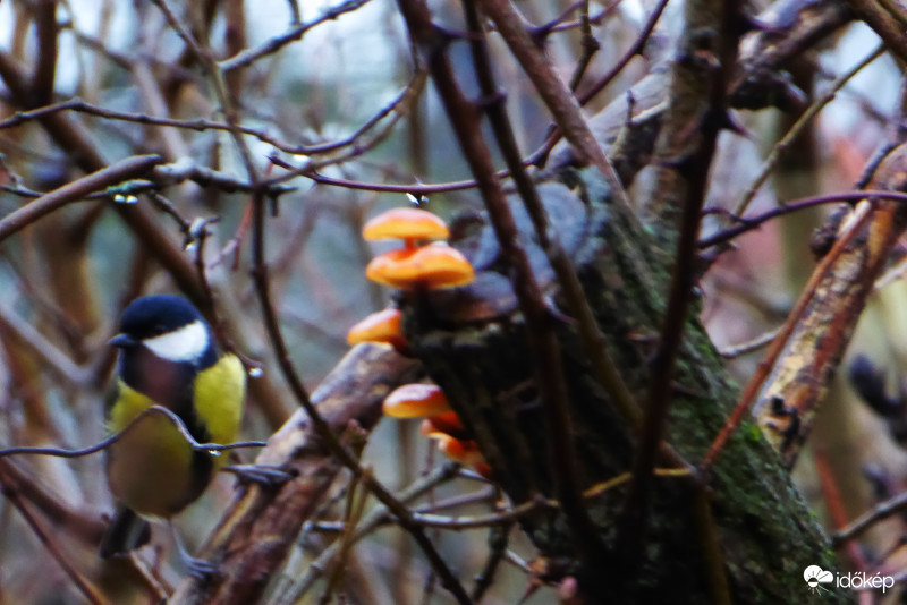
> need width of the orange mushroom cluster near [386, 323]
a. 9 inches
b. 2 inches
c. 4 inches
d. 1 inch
b
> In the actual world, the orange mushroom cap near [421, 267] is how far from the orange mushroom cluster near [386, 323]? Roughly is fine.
2 inches
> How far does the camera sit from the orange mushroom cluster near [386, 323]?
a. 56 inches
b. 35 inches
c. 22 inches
c
